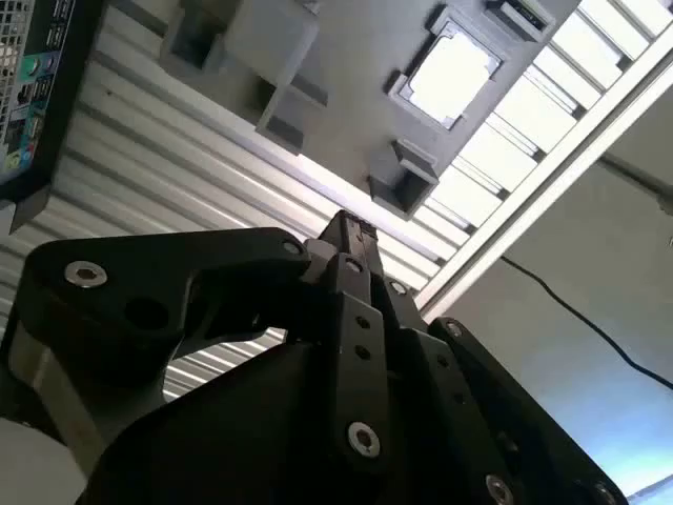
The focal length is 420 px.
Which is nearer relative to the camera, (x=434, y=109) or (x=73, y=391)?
(x=73, y=391)

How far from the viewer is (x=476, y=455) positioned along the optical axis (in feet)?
0.229

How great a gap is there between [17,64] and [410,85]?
0.234 metres

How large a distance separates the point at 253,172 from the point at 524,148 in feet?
0.699

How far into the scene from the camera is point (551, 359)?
954mm

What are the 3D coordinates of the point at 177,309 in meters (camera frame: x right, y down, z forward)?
(-0.028, 0.010, 0.073)

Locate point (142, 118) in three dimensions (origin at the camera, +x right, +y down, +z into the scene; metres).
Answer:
(-0.143, -0.099, 0.306)

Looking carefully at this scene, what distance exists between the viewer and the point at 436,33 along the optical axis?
266mm

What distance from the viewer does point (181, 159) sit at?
0.322m

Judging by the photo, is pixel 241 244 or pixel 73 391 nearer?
pixel 73 391

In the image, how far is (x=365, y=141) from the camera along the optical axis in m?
0.312

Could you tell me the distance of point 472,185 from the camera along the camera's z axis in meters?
0.339

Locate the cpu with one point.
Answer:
(451,74)

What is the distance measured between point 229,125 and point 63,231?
0.178 m

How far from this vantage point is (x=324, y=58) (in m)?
0.281

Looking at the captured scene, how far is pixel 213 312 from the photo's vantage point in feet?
0.311

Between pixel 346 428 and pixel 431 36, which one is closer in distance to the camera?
pixel 346 428

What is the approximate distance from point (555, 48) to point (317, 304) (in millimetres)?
287
